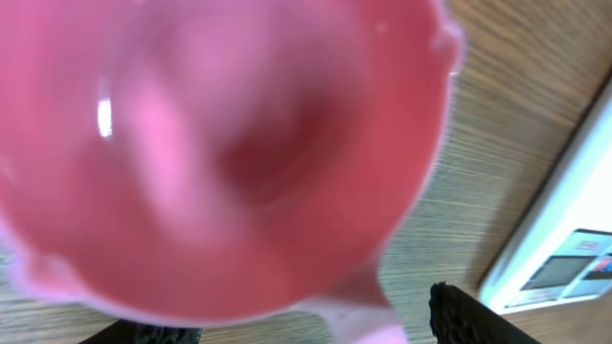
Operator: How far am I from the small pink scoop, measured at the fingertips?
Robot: Something like 5.6 cm.
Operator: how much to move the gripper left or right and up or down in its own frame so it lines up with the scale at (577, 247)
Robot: Move the gripper 12.9 cm right and 2.9 cm down.
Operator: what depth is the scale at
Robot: The depth is 16.4 cm.
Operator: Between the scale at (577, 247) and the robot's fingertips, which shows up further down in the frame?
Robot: The robot's fingertips are further down in the frame.
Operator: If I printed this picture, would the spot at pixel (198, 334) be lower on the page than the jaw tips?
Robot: Yes.
